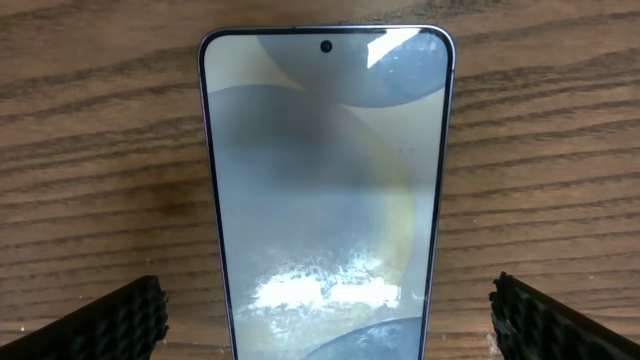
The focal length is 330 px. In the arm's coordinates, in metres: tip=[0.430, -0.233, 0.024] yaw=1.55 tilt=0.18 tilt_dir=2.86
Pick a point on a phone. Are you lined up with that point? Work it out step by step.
Phone: pixel (327, 95)
Spot straight below the gripper: (315, 256)
Gap right in the picture ~ 0.004 m
Gap up in the picture ~ 0.056 m
Picture right, in the arm's axes = (cos(yaw), sin(yaw)) = (cos(1.55), sin(1.55)) = (0.021, 1.000)
Picture up, in the arm's axes = (-sin(yaw), cos(yaw)) = (-1.000, 0.021)
Move = gap right * picture right + gap up * picture up = 0.004 * (0.021, 1.000) + 0.056 * (-1.000, 0.021) = (-0.056, 0.005) m
New position = tip + move = (0.430, -0.233) + (-0.056, 0.005) = (0.374, -0.228) m
Length of the move = sqrt((-0.056)**2 + 0.005**2) = 0.056 m
Lined up (within 0.02 m)? 0.056 >= 0.02, so no
